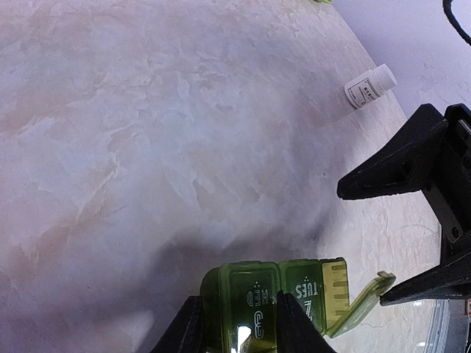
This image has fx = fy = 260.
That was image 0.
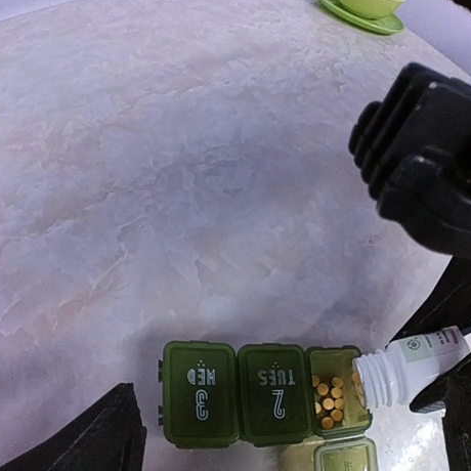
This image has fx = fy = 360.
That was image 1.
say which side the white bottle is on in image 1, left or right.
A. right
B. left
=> A
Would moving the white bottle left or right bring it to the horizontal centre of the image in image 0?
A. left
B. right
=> A
